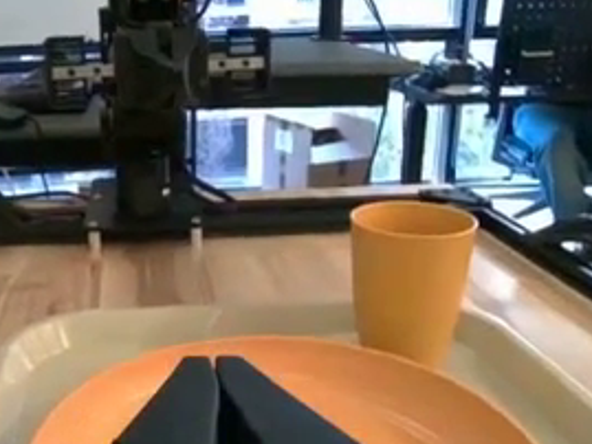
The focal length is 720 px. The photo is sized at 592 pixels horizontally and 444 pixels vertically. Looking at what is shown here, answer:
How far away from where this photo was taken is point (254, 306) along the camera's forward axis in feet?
1.811

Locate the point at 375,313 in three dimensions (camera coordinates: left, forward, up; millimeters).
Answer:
(-49, 484, -60)

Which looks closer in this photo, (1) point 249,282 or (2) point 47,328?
(2) point 47,328

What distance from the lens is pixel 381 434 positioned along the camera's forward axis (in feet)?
1.352

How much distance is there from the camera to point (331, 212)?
2.706 feet

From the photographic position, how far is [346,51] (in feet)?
4.035

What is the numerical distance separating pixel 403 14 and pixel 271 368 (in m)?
3.607

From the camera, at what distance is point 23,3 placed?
10.002 ft

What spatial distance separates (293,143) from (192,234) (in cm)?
271.2

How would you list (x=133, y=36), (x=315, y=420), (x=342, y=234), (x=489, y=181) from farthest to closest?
(x=489, y=181) → (x=342, y=234) → (x=133, y=36) → (x=315, y=420)

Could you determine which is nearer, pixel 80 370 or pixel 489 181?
pixel 80 370

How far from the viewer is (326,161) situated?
3470mm

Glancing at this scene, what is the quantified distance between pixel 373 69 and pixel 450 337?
664mm

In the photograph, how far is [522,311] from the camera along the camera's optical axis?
621 millimetres

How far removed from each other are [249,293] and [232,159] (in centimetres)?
281.8

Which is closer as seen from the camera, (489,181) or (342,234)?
(342,234)

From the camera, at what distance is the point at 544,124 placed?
345.6 centimetres

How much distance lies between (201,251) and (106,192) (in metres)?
0.167

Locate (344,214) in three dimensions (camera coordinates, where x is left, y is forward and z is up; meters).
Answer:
(-0.049, 0.826, 0.007)

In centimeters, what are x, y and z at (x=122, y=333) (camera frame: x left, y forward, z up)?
(12.9, 51.3, -8.2)

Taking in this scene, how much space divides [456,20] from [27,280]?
11.680 feet

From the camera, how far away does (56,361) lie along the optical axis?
1.551ft

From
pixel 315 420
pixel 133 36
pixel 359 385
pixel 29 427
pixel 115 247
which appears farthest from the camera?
pixel 115 247
